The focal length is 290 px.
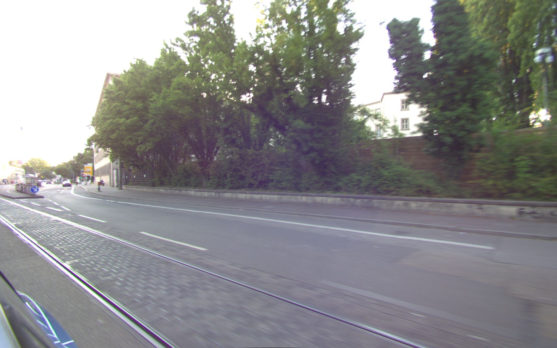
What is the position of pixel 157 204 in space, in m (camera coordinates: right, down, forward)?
(-8.12, 2.12, 20.19)

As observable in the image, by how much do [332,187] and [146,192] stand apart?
23825mm

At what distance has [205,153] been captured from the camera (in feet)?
75.7

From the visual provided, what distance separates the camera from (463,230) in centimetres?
795

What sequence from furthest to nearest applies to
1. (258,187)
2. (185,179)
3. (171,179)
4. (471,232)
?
(171,179) → (185,179) → (258,187) → (471,232)

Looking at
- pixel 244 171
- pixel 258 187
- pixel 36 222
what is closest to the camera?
pixel 36 222

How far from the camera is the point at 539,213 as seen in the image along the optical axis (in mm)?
8438

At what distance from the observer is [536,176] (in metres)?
8.99

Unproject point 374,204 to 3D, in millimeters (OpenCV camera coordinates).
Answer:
(4128, 1273, 11904)

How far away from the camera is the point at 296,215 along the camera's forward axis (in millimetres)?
11860

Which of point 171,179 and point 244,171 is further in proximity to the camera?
point 171,179

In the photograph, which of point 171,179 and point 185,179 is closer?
point 185,179

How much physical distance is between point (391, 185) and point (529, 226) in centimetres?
478

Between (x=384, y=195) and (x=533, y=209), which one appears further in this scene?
(x=384, y=195)

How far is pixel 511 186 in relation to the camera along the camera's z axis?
9.50 m

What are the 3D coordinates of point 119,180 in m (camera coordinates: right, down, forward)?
(-24.98, 1.24, 46.64)

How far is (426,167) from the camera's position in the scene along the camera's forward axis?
13.6 metres

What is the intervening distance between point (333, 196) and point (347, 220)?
9.92 feet

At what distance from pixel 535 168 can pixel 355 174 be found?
21.8 ft

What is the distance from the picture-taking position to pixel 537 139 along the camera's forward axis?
940 centimetres

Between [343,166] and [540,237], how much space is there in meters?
8.16

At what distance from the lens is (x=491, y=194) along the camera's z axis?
9998 millimetres

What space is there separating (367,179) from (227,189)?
34.0 feet
